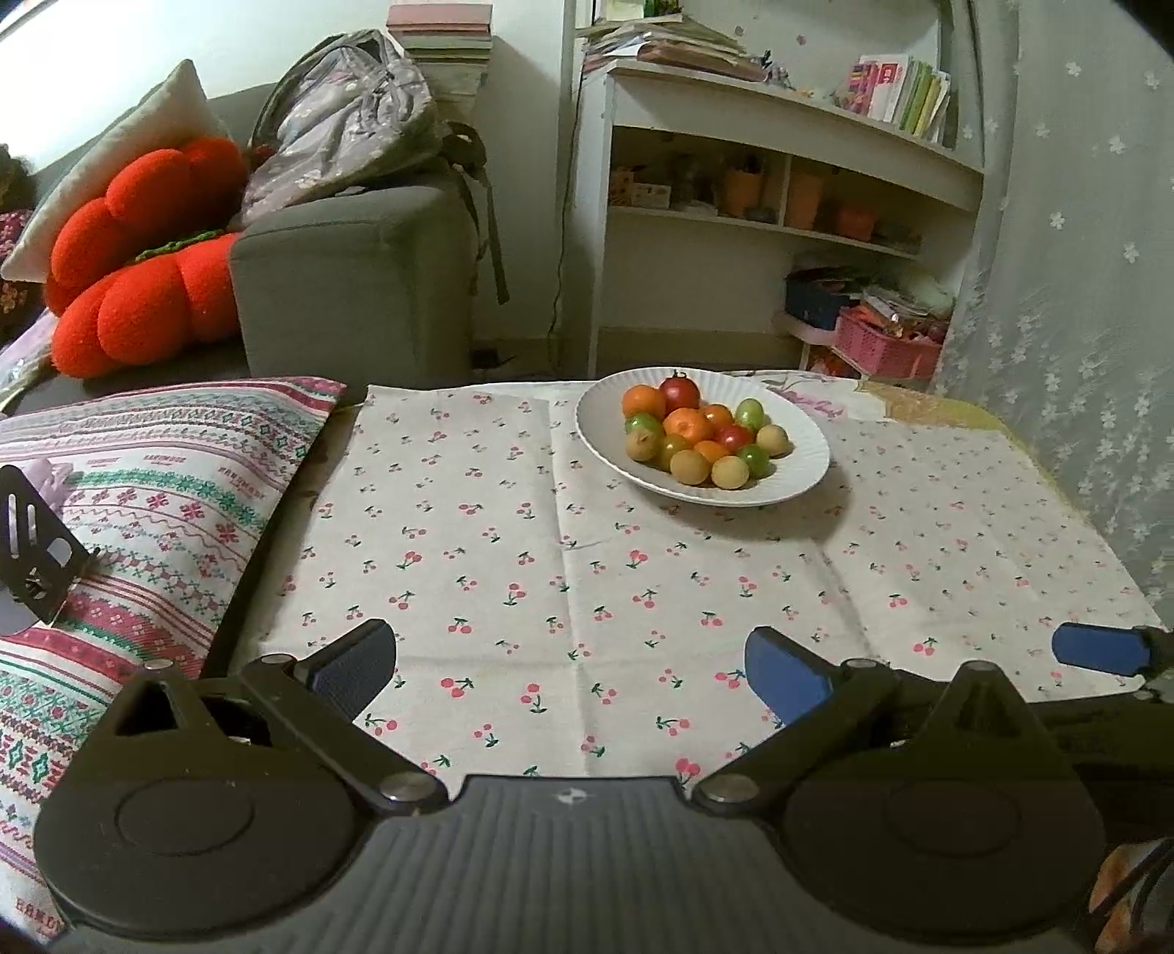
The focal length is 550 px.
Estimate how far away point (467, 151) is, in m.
0.723
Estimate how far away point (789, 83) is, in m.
0.936
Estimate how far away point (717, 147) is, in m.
1.114
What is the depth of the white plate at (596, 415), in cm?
44.6
